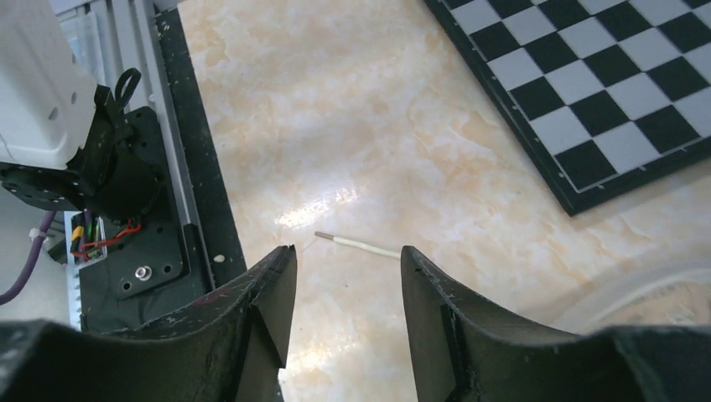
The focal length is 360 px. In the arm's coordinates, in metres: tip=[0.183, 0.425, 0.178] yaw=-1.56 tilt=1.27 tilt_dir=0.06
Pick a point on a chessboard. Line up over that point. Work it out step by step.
Chessboard: pixel (591, 67)
Where the gripper would land: (376, 303)
Gap right in the picture ≈ 0.195 m
Gap up in the picture ≈ 0.194 m
Picture right, in the arm's axes = (cos(yaw), sin(yaw)) = (cos(-1.56), sin(-1.56)) = (0.011, -1.000)
Picture up, in the arm's axes = (-sin(yaw), cos(yaw)) = (1.000, 0.011)
Move = gap right · picture right + gap up · picture up = 0.195 · (0.011, -1.000) + 0.194 · (1.000, 0.011) = (0.196, -0.193) m
Target = tip + move = (0.183, 0.425) + (0.196, -0.193) = (0.379, 0.232) m
Length of the move = √(0.196² + (-0.193)²) = 0.275 m
Lined up before moving (within 0.02 m)? 0.275 ≥ 0.02, so no
